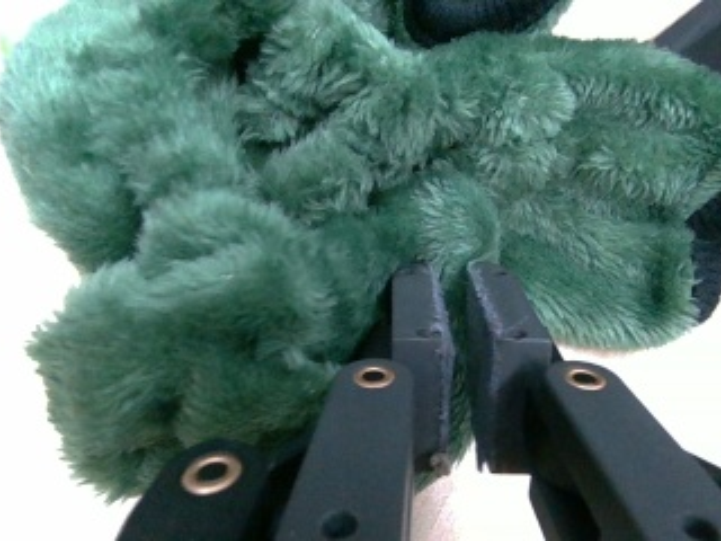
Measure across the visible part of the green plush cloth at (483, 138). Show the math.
Actual size ≈ 12.3 cm
Opposite edges: (70, 256), (712, 74)
Apparent size = √((712 - 70)² + (256 - 74)²) = 667 px
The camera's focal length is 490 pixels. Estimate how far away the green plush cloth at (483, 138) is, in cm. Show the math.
Distance = focal length × actual size / apparent size = 490 × 12.3 / 667 = 9.0 cm
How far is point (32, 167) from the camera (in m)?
0.085
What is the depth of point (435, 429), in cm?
7.7
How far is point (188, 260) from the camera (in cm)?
8.7
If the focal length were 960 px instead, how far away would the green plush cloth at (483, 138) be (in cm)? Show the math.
Distance = focal length × actual size / apparent size = 960 × 12.3 / 667 = 17.7 cm
